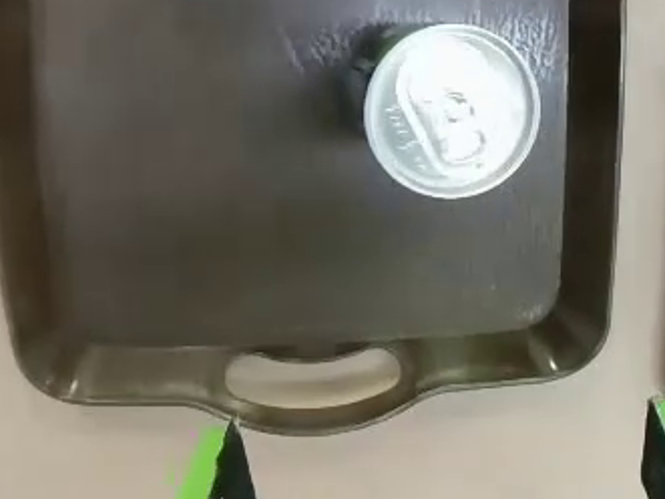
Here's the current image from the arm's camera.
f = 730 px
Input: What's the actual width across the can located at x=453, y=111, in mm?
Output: roughly 53 mm
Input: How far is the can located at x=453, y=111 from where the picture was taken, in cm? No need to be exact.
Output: roughly 21 cm
